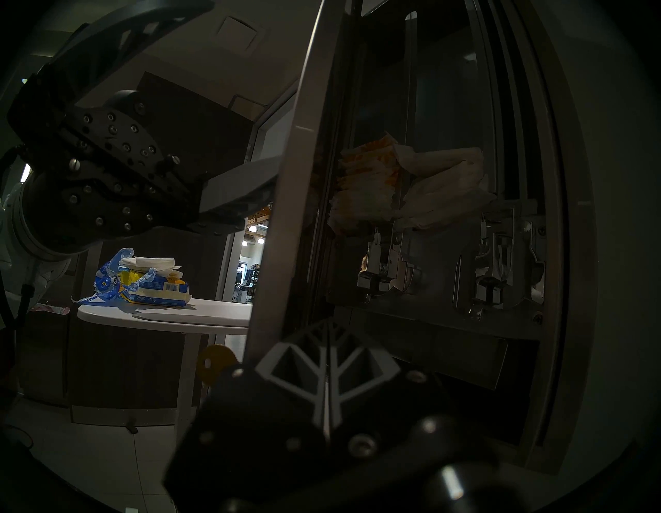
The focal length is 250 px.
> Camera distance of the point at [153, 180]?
144 millimeters
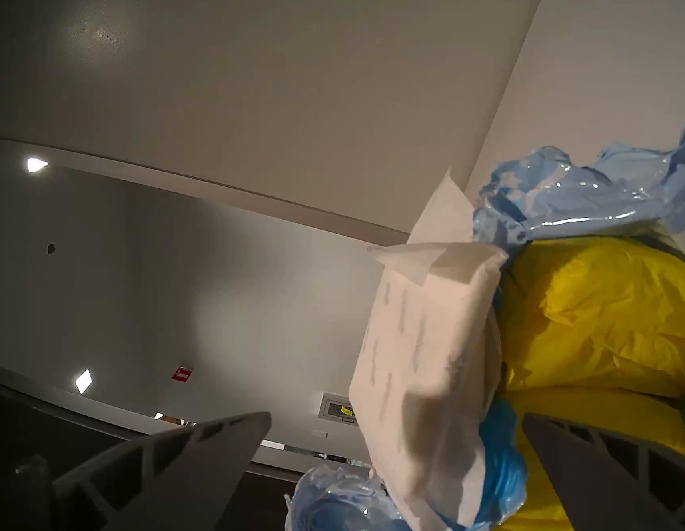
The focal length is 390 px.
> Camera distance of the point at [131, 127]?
692 millimeters
